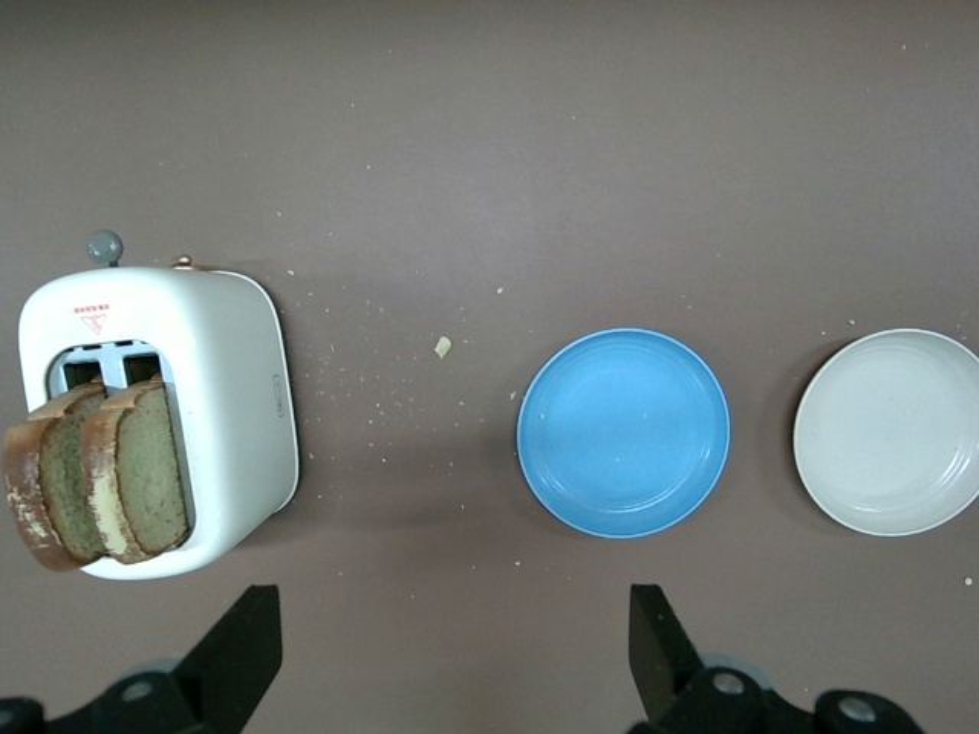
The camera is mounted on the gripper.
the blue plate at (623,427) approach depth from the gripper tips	40 cm
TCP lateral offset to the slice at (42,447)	left by 25 cm
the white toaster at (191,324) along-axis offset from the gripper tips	25 cm
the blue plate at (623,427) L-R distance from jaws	right by 13 cm
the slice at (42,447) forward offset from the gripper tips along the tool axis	18 cm
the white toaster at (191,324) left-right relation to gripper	left
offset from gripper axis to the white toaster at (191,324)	left by 20 cm, then up by 7 cm
